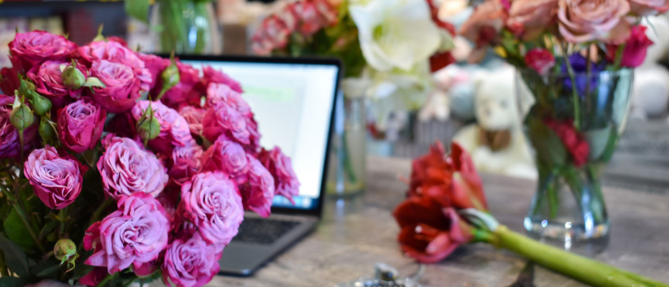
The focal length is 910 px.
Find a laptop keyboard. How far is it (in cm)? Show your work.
Pixel: (263, 230)
Edges: (232, 240), (299, 223)
Size in the image = sqrt((299 - 232)^2 + (240 - 223)^2) = 69 px
Physical size ≈ 7.9 cm
Distance from the camera = focal length * physical size / size in the image = 910 * 7.9 / 69 = 104.2 cm
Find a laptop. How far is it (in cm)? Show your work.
Pixel: (297, 136)
Edges: (271, 258), (291, 59)
Size in the image = sqrt((291 - 271)^2 + (258 - 59)^2) = 200 px
Physical size ≈ 24.4 cm
Distance from the camera = focal length * physical size / size in the image = 910 * 24.4 / 200 = 111.0 cm
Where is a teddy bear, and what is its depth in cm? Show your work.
Pixel: (497, 127)
Edges: (489, 71), (504, 174)
Size in the image = sqrt((504 - 489)^2 + (174 - 71)^2) = 104 px
Physical size ≈ 25.6 cm
Distance from the camera = focal length * physical size / size in the image = 910 * 25.6 / 104 = 224.0 cm
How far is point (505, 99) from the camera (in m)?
2.156
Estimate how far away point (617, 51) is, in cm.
97.2
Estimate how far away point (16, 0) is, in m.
2.851
